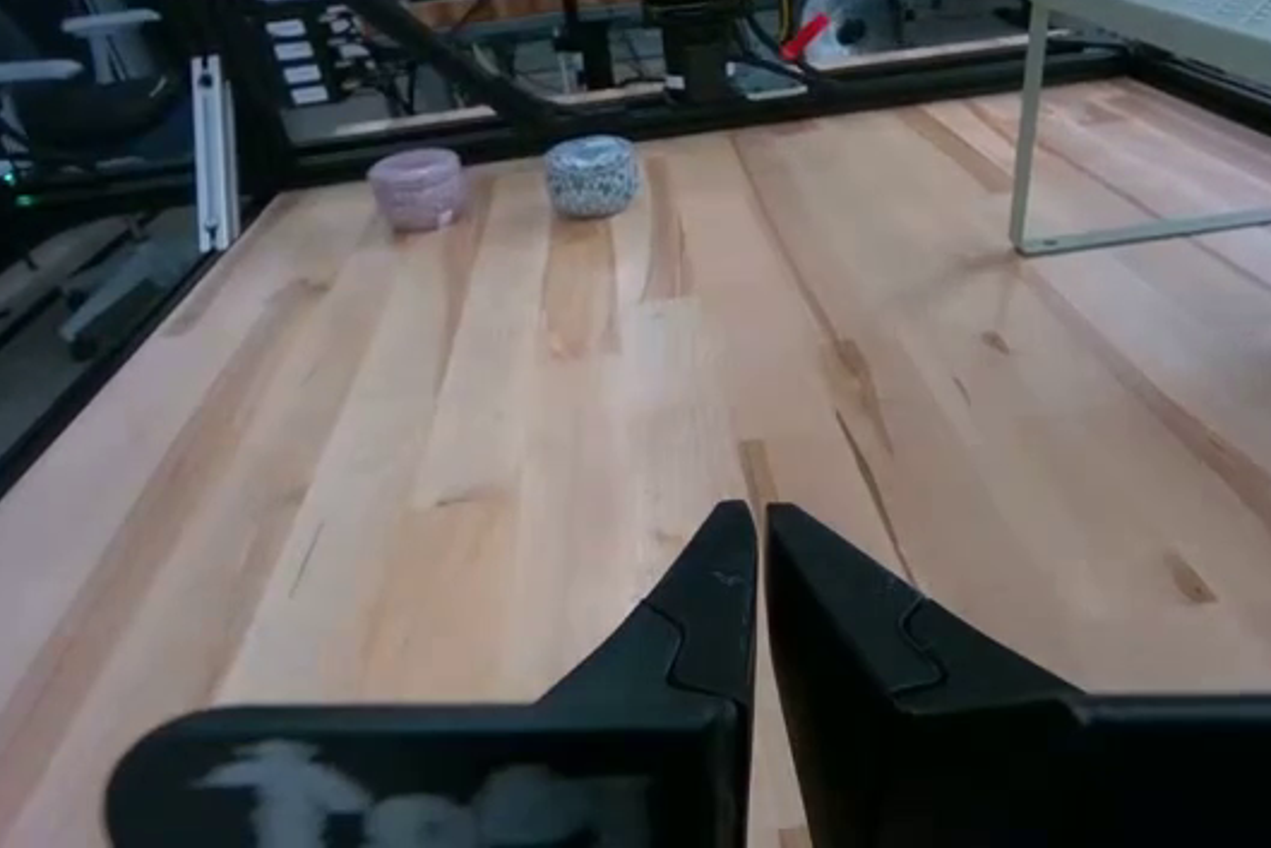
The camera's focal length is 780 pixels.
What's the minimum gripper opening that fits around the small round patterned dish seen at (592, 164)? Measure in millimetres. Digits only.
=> 58
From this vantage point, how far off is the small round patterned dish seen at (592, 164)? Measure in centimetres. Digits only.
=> 50.3
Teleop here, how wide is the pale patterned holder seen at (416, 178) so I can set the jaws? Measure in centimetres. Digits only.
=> 5.9
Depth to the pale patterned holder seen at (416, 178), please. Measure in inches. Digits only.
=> 20.3
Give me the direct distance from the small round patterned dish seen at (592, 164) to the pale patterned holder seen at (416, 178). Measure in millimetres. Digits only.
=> 119
